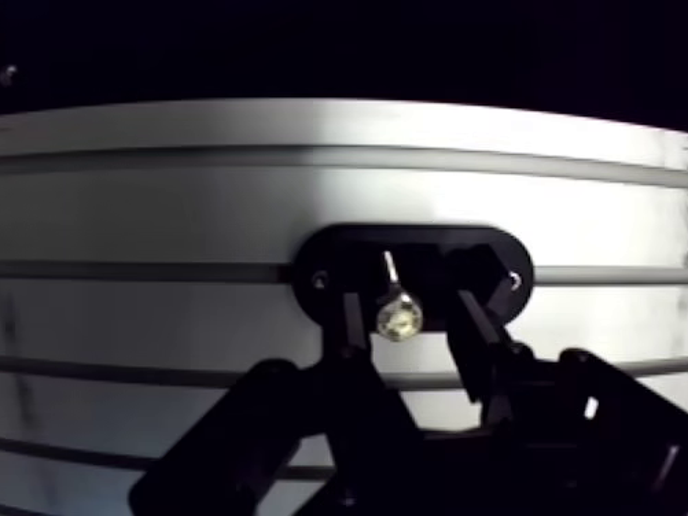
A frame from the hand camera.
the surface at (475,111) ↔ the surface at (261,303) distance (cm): 12.4
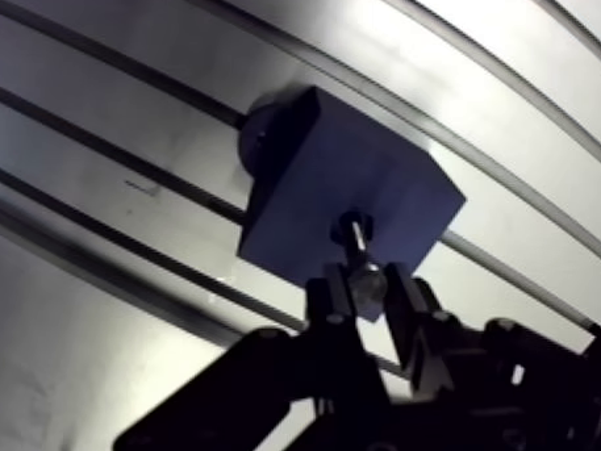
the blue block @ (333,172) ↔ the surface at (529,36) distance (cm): 14.7
